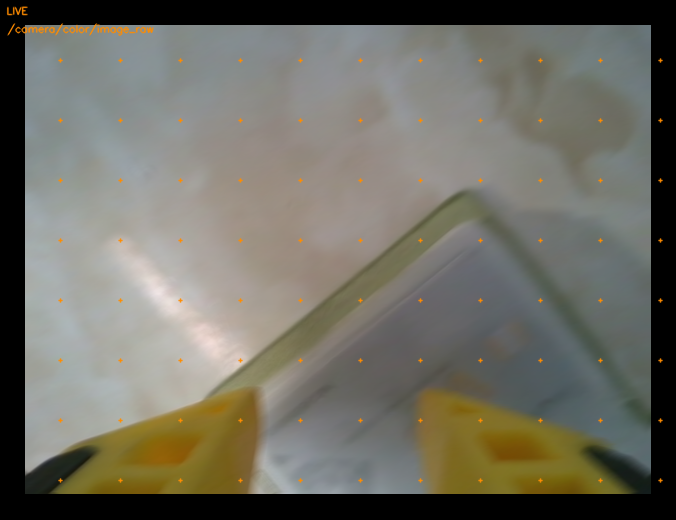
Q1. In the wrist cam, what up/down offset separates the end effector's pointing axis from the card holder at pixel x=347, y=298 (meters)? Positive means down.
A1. -0.013

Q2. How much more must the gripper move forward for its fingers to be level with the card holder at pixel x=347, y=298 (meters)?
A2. 0.030

